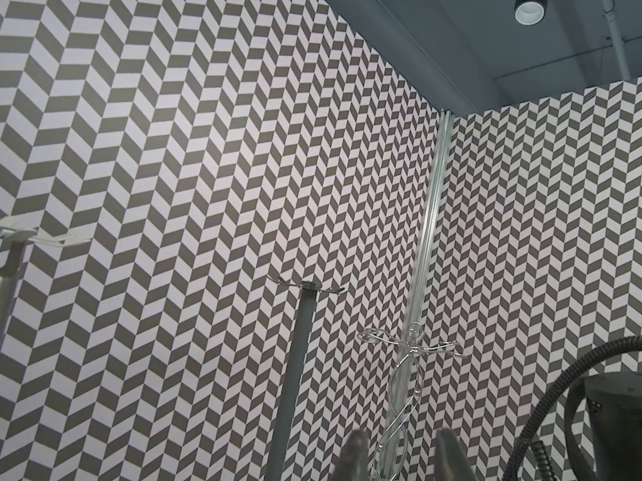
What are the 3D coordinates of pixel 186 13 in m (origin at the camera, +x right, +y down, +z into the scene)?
(-0.191, -0.316, 0.561)

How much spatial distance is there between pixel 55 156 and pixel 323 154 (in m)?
0.41

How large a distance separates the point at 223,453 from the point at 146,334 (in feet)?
0.78

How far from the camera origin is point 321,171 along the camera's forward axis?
0.72 m

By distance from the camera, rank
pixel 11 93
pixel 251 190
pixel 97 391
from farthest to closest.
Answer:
pixel 251 190
pixel 97 391
pixel 11 93

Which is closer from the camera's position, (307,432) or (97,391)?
(97,391)

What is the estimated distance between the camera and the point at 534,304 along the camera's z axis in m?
0.68

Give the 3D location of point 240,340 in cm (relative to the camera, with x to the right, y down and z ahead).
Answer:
(-13.2, 16.6, 63.4)

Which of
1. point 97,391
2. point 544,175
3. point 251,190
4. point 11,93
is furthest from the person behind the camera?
point 544,175

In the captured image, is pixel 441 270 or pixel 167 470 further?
pixel 441 270

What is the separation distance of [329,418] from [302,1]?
0.80 m

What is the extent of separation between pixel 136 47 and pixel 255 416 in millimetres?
576

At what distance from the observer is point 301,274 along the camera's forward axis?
70.5cm

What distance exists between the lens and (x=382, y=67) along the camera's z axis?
82.0 cm

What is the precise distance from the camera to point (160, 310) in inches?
21.96

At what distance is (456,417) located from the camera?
2.541 feet

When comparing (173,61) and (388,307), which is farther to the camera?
(388,307)

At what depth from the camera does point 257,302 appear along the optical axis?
64.9cm

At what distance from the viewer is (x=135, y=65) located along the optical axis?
0.53m

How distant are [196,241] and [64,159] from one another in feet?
0.58

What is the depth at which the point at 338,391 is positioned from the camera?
771 mm

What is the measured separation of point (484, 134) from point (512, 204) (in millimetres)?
210

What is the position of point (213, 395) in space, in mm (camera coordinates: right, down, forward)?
(-169, 240, 609)
